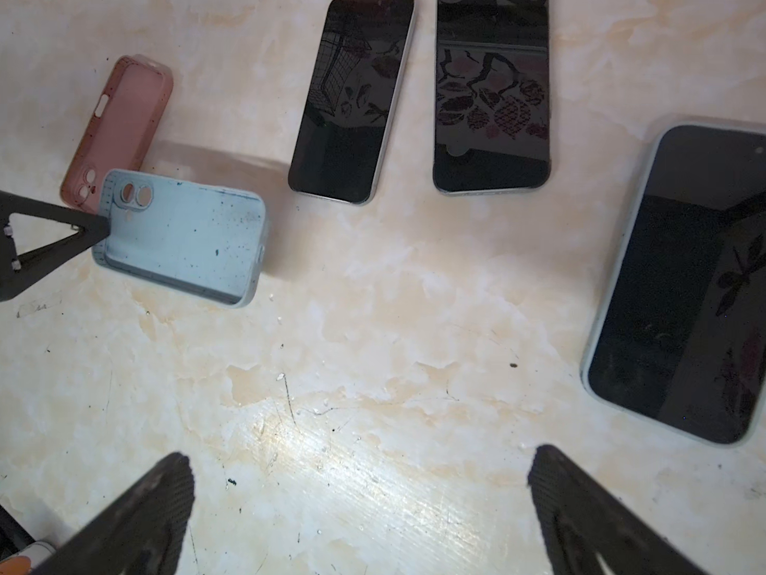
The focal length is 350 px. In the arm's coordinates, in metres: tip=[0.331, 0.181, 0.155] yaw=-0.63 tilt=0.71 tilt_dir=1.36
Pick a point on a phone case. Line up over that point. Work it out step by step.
Phone case: at (188, 232)
Going straight down, the gripper lands at: (428, 387)
Gap right in the image ≈ -0.163 m
Gap up in the image ≈ 0.100 m
Image right, in the arm's axes = (cos(yaw), sin(yaw)) = (cos(-0.63), sin(-0.63)) = (0.808, -0.589)
Image up, in the arm's axes = (-sin(yaw), cos(yaw)) = (0.589, 0.808)
Move = gap right × image right + gap up × image up = -0.163 × (0.808, -0.589) + 0.100 × (0.589, 0.808) = (-0.073, 0.177) m
Goal = tip + move = (0.331, 0.181) + (-0.073, 0.177) = (0.258, 0.358) m
Distance to move = √((-0.073)² + 0.177²) = 0.191 m
Lined up already (within 0.02 m)? 0.191 ≥ 0.02, so no
